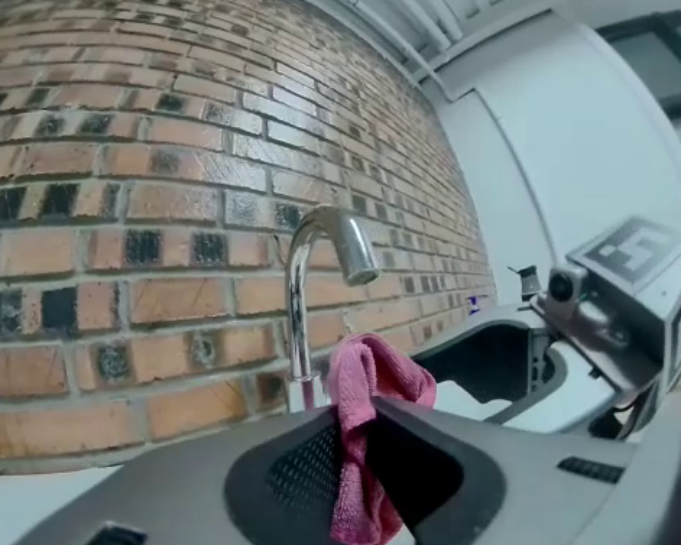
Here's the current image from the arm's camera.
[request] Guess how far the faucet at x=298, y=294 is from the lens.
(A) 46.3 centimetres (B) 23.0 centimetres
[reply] (B)
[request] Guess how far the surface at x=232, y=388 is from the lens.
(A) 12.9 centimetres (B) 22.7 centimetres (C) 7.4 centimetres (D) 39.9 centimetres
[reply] (B)
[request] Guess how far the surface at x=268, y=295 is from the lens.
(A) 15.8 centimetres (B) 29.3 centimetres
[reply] (B)
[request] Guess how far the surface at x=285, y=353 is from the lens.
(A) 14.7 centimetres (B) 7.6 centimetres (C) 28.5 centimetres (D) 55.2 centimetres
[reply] (C)
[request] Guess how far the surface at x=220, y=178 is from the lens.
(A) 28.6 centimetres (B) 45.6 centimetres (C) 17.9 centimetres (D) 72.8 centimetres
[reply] (A)
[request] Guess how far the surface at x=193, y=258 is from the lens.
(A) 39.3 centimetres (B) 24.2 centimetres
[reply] (B)
